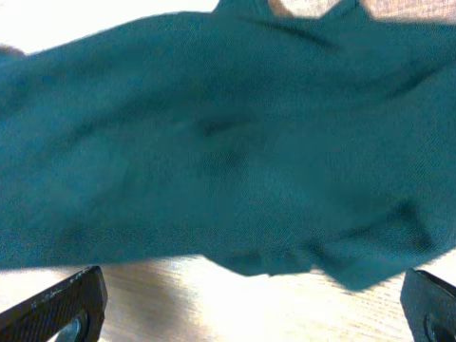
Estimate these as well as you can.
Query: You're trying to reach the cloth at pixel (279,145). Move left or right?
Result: Right, I think.
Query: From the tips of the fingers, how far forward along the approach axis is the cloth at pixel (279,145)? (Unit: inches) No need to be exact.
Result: 4in forward.
